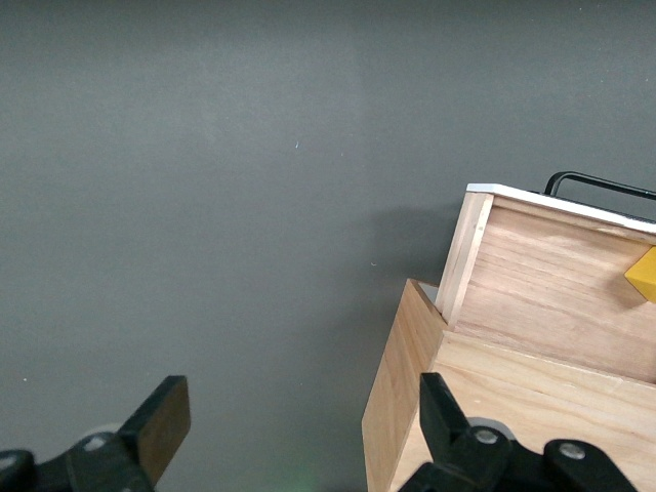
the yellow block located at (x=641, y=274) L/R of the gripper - Right.
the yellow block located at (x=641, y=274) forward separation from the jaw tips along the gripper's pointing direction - 28 centimeters.
